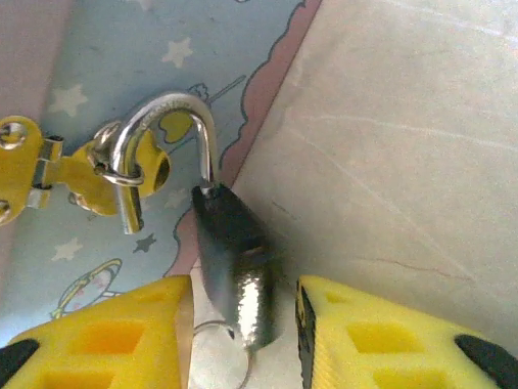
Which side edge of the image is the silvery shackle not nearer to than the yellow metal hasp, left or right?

left

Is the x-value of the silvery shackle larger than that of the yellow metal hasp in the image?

yes

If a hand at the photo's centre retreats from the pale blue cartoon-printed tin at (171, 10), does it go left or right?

right

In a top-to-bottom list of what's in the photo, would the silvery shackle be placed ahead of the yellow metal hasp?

yes

